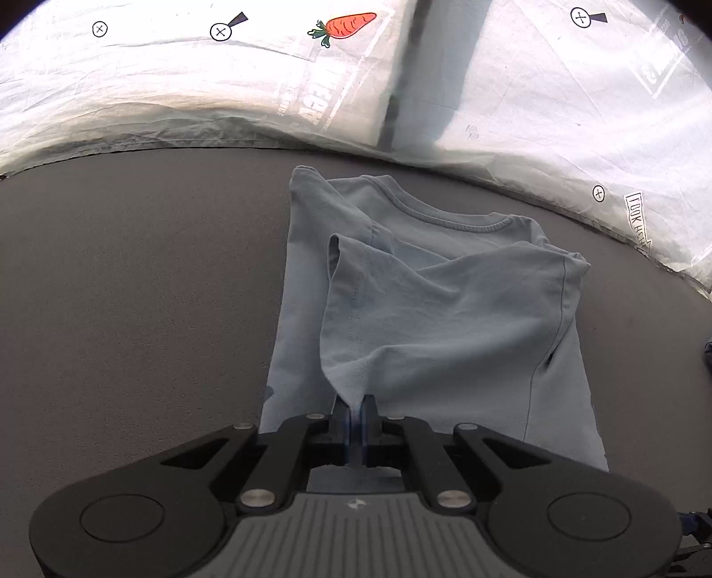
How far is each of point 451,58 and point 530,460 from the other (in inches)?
14.99

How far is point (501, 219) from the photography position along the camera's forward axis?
1.101ft

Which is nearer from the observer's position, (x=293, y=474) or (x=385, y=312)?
(x=293, y=474)

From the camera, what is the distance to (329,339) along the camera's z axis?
0.179 m

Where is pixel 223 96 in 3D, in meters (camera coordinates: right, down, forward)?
(-0.166, -0.289, 0.323)

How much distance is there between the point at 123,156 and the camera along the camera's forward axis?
0.320 metres

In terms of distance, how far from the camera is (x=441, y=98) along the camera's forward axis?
0.307 m

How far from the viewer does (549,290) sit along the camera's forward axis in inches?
8.81

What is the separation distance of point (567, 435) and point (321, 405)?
157 mm

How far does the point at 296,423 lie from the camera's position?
0.099 meters

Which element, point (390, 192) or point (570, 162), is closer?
point (390, 192)

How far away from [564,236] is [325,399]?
39.9 cm

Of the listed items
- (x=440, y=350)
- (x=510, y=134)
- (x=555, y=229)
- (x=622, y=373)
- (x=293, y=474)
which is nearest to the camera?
(x=293, y=474)

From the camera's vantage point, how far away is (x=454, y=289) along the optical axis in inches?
8.79

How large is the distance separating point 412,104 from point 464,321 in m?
0.274

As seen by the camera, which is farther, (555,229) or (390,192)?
(555,229)

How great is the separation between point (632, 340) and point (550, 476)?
0.369 metres

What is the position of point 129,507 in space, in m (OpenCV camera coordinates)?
(-0.047, 0.038, 0.049)

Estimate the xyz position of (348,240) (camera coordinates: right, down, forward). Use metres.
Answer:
(-0.004, -0.051, 0.197)

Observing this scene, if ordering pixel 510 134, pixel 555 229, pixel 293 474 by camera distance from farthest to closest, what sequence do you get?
pixel 555 229, pixel 510 134, pixel 293 474

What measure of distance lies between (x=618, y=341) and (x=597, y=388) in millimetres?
93

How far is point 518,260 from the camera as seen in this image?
23.5 centimetres

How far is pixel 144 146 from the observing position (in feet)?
1.082
